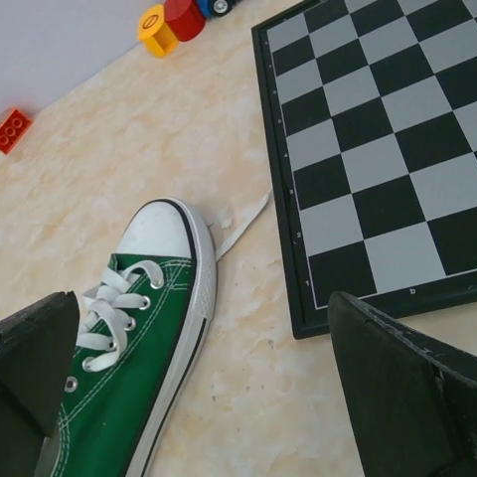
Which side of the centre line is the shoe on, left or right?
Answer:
Left.
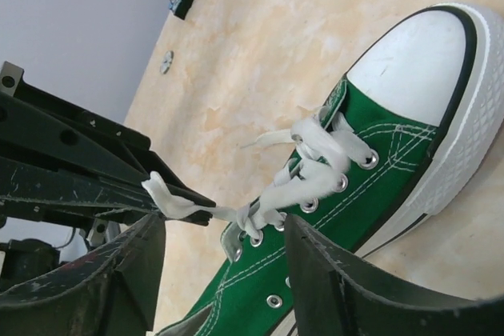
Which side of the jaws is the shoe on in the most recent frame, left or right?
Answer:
Right.
